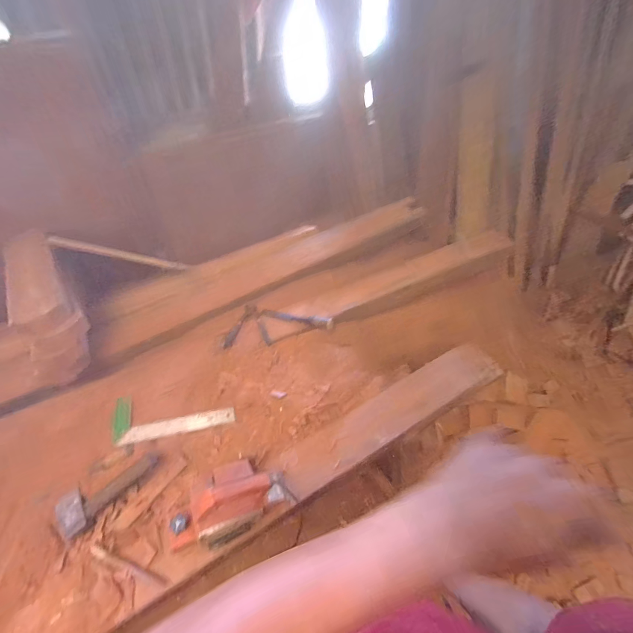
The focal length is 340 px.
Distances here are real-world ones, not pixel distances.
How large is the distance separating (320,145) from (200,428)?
54.50 inches

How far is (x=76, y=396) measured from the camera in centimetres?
98.8

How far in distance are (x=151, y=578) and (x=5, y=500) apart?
435 mm

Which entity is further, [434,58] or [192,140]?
[192,140]

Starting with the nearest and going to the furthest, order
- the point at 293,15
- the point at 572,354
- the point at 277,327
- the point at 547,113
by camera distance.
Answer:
the point at 277,327 → the point at 547,113 → the point at 293,15 → the point at 572,354

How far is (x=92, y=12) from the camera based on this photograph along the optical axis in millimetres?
1194

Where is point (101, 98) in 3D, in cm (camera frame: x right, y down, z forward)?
(-84.3, -85.2, 132.0)

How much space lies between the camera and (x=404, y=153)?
159.1cm

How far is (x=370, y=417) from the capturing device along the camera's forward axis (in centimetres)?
96.1

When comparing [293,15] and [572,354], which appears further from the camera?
[572,354]

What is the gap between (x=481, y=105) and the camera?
1554 mm

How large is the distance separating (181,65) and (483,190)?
150.1 cm

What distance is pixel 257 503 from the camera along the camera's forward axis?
733 mm

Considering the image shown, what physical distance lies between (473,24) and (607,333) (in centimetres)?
178.9

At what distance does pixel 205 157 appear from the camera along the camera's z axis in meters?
1.589

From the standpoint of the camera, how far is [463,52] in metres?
1.336

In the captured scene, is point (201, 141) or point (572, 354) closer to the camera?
point (201, 141)

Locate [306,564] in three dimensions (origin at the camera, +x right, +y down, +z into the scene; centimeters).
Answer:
(-0.7, 16.3, 21.5)

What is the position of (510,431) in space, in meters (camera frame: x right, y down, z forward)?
(0.899, 0.538, 1.580)

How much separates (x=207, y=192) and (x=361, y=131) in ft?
2.619

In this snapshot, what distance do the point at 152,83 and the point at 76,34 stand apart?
268 millimetres

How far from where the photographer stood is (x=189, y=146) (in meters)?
1.544

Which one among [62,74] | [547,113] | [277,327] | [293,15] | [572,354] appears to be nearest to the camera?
[277,327]
